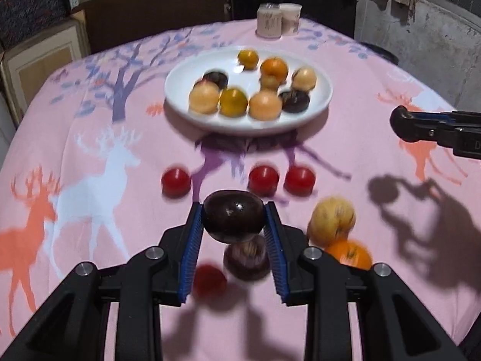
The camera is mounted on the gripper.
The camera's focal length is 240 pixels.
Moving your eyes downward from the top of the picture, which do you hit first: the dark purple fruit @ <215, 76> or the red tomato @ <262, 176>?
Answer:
The dark purple fruit
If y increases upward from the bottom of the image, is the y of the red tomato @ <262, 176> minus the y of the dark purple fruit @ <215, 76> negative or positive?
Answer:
Negative
